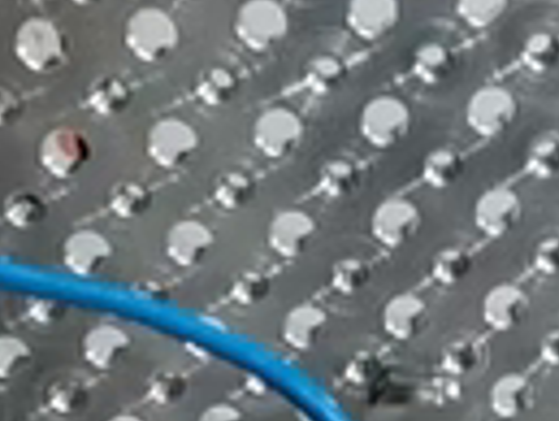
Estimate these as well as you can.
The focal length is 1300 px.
> quick q: the point at (452, 41) under 500 millimetres from the cam?
Yes.
> What's the distance to the point at (188, 49) from the camera position? Report lengths in mm.
245
> How distant is the point at (188, 49) from the point at (452, 41)? Report lengths in mm.
48
> depth of the point at (305, 336)
Report lengths in mm.
262
> I'm wondering how far the point at (279, 54) is from the point at (249, 54). Report lengths in mm.
6
> I want to know how far the point at (279, 54) is from the camera. Report lengths in mm.
244
